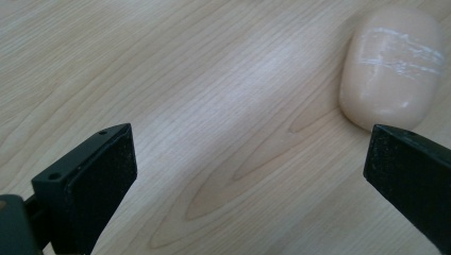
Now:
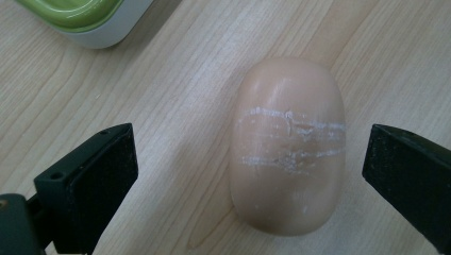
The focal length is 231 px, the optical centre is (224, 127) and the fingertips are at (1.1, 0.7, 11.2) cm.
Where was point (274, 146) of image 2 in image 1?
[390, 54]
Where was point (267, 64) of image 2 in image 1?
[387, 6]
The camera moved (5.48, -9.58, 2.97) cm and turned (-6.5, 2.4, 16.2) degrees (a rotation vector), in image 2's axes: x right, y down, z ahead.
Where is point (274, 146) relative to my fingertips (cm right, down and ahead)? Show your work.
Match in image 1: (390, 54)
Lens distortion: small
With the camera's turn undone = (390, 54) rotated by (6.5, -2.4, -16.2) degrees = (353, -17)
Shift in y = -17 - 146 = -163 px
Pixels from centre = -17 - 127 = -144 px
Depth = (focal length × move down - pixels from centre × move ahead) / shift = (231 × (-9.58) - (-144) × 2.97) / (-163) = (-2212.98 - (-427.68)) / (-163) = -1785.3 / (-163) = 11.0 cm
Right of the camera = (x - centre x) × depth / focal length = (274 - 224) × 11.0 / 231 = 2.4 cm
Down from the camera = (y - centre y) × depth / focal length = (146 - 127) × 11.0 / 231 = 0.9 cm
From the fingertips = (right, down, depth) - fingertips = (2.4, 0.9, 11.0) - (1.1, 0.7, 11.2) = (1.3, 0.2, -0.2) cm
Between the fingers? yes
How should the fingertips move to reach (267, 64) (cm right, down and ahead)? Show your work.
Match in image 1: (387, 6)
Lens distortion: small
With the camera's turn undone = (387, 6) rotated by (6.5, -2.4, -16.2) degrees = (340, -69)
Shift in y = -69 - 64 = -133 px
Pixels from centre = -69 - 127 = -196 px
Depth = (focal length × move down - pixels from centre × move ahead) / shift = (231 × (-9.58) - (-196) × 2.97) / (-133) = (-2212.98 - (-582.12)) / (-133) = -1630.86 / (-133) = 12.3 cm
Right of the camera = (x - centre x) × depth / focal length = (267 - 224) × 12.3 / 231 = 2.3 cm
Down from the camera = (y - centre y) × depth / focal length = (64 - 127) × 12.3 / 231 = -3.4 cm
From the fingertips = (right, down, depth) - fingertips = (2.3, -3.4, 12.3) - (1.1, 0.7, 11.2) = (1.2, -4.1, 1.1) cm
Between the fingers? no
